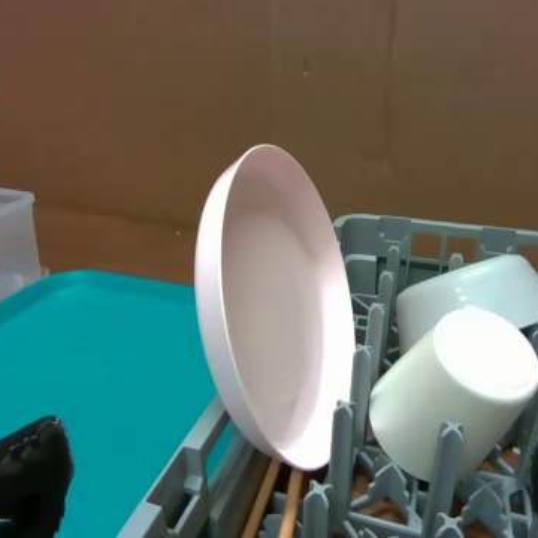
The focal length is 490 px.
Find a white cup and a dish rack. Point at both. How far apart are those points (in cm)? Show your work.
White cup: at (464, 378), depth ≈ 22.9 cm
Dish rack: at (195, 505), depth ≈ 20.4 cm
Difference in the image plane ≈ 13.1 cm
Depth difference = 22.9 − 20.4 = 2.5 cm
Straight-line distance = √(difference in the image plane² + depth difference²) = √(13.1² + 2.5²) = 13.3 cm
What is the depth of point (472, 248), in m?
0.464
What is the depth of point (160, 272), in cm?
59.4
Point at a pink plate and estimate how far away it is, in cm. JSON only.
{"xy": [275, 314], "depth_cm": 30.1}
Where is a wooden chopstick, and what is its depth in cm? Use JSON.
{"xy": [268, 483], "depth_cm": 27.2}
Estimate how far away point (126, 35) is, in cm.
65.4
